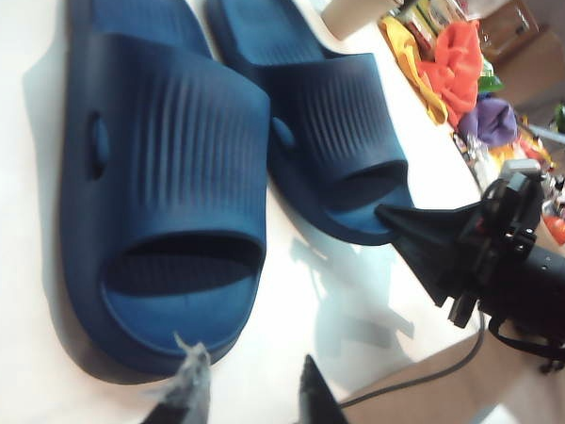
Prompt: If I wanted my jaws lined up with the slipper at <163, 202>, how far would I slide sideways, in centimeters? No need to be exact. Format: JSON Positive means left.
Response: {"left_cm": 5}

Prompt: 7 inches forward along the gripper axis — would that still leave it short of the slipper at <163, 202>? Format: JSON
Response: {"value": false}

